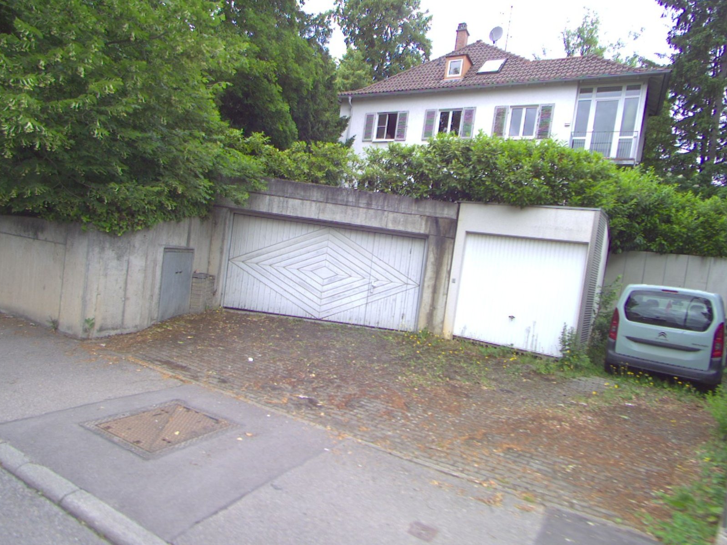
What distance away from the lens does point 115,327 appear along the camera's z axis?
6.49 m

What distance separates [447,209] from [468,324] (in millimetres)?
2465

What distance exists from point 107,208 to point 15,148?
4.75 ft

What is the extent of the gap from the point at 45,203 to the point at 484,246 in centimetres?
780

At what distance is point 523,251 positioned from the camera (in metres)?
9.34

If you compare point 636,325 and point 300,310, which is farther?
point 300,310

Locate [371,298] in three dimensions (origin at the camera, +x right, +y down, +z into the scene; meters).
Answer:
(0.18, 0.56, 10.12)

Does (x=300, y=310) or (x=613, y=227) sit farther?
(x=613, y=227)

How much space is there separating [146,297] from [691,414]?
8.31 metres

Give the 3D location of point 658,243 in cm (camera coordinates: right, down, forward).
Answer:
(832, -78, 1293)

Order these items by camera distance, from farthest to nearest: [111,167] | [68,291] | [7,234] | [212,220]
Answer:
[212,220] → [7,234] → [68,291] → [111,167]

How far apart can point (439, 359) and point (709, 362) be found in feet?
14.7

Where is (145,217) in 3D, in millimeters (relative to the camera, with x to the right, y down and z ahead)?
(-3292, -803, 6696)

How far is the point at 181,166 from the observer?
6839 millimetres

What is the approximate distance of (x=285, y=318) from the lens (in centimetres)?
1000

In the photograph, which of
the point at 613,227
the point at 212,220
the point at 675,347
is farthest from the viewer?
the point at 613,227

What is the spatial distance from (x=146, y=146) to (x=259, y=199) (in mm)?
3314

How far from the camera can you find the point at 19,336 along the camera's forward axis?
240 inches

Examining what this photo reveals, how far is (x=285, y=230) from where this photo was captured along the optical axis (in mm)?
10092

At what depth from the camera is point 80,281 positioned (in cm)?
614

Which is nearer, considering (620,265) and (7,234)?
(7,234)

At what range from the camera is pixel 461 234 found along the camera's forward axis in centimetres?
982

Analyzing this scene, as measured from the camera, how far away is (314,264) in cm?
1011
